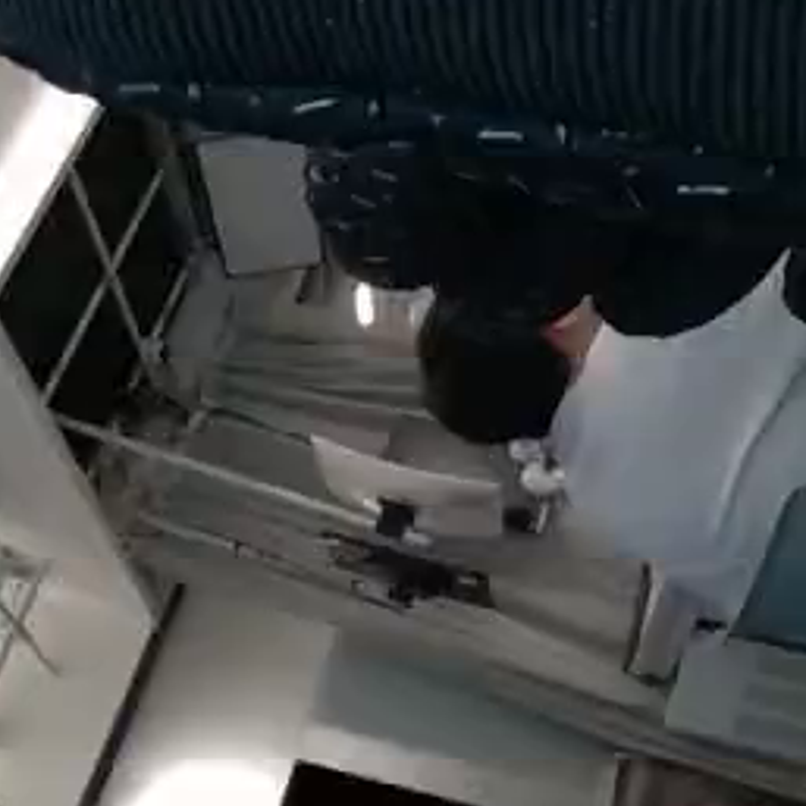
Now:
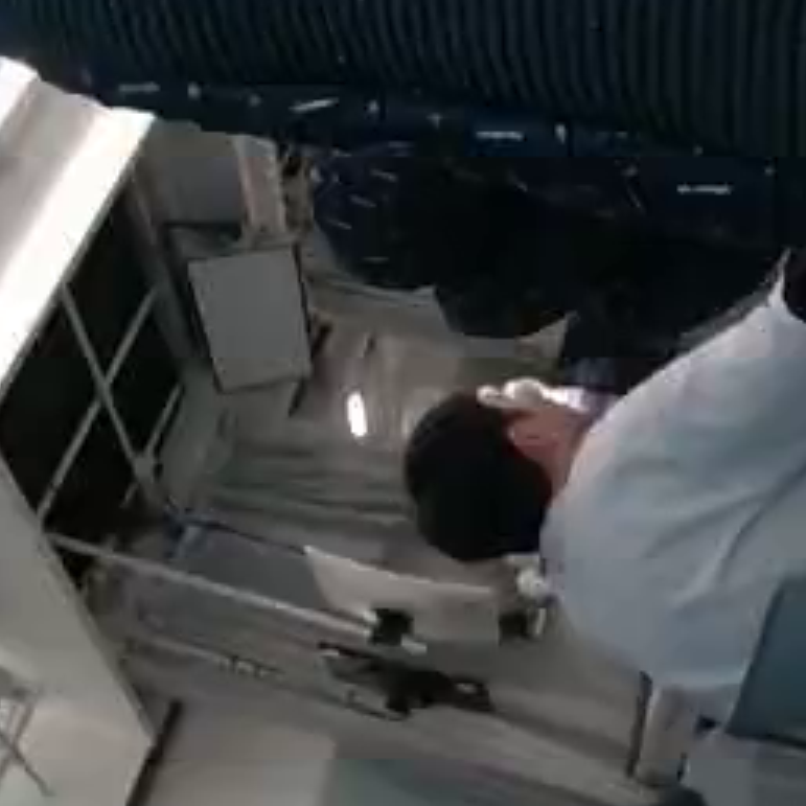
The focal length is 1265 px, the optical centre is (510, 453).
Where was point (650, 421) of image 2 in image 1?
hidden
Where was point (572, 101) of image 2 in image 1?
on the gripper
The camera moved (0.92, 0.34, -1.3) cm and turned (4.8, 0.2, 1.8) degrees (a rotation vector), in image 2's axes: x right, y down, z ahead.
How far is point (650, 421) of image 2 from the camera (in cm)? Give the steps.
Same point in image 1: hidden, so can't triangulate
Depth ~ 111.0 cm
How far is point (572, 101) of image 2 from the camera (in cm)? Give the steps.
Same point in image 1: it moves with the camera, so can't triangulate
Depth ~ 7.7 cm
